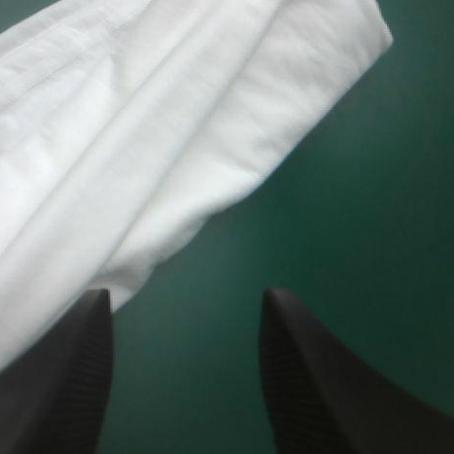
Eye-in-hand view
Is the T-shirt near (74, 144) rightward of where the gripper currently is?
A. No B. Yes
A
Moving forward 0.2 m along where it's aimed, does the hand stay short of the T-shirt near (74, 144)?
A. Yes B. No
B
